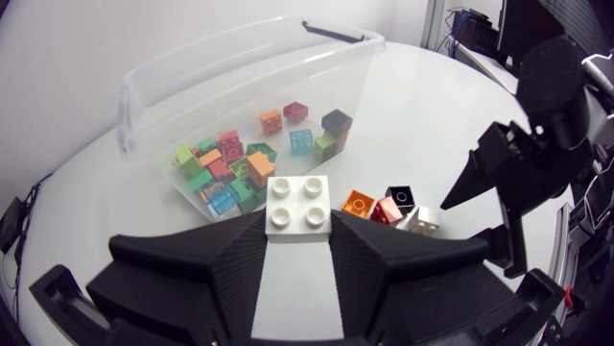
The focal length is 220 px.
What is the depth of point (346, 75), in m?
0.219
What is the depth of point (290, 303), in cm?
18.9
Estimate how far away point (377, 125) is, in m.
0.376
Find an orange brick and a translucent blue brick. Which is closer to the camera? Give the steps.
Orange brick: at (359, 202), depth ≈ 24.8 cm
Translucent blue brick: at (223, 201), depth ≈ 21.2 cm
Compare the depths: 21.2 < 24.8
Answer: translucent blue brick
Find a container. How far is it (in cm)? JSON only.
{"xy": [237, 106], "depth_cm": 13.6}
